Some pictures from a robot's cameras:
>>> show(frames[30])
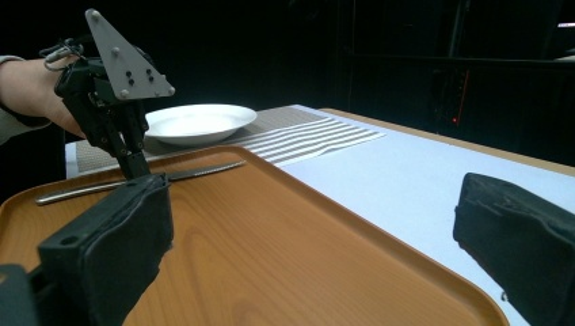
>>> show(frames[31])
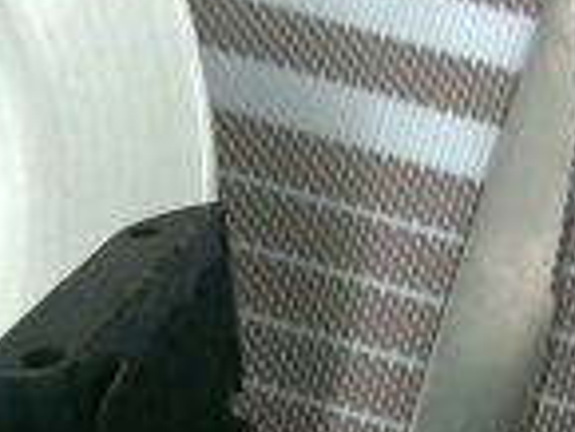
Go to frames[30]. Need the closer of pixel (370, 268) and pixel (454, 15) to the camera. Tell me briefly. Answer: Should be pixel (370, 268).
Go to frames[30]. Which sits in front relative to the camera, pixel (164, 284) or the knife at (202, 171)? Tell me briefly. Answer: Closer: pixel (164, 284)
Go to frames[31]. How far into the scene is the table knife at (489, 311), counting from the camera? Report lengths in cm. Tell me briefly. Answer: 16.1 cm from the camera.
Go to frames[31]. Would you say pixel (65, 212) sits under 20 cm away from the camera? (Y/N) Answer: Y
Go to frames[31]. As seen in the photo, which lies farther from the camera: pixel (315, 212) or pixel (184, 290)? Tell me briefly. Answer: It's pixel (315, 212).
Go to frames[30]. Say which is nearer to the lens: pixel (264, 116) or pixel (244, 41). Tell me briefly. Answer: Pixel (264, 116), I think.
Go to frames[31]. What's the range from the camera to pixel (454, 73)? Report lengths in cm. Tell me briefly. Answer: Looks like 16.9 cm.
